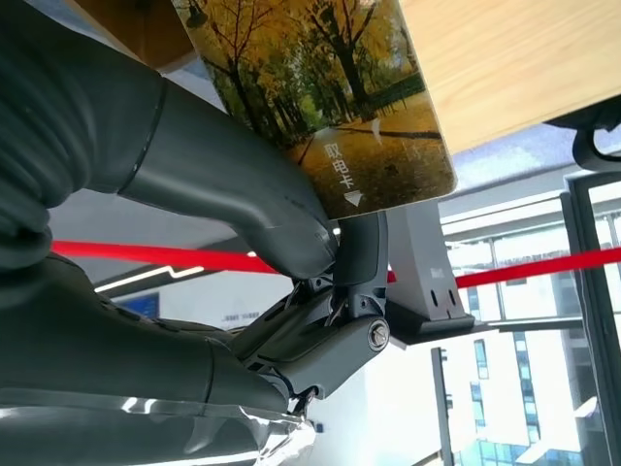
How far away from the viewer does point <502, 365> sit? 12.7 ft
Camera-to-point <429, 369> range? 13.5 ft
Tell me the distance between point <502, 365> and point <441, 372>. 2.1 ft
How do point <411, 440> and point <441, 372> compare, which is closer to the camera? Point <411, 440>
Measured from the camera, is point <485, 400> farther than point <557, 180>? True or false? True
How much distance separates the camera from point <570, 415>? 11.3 ft
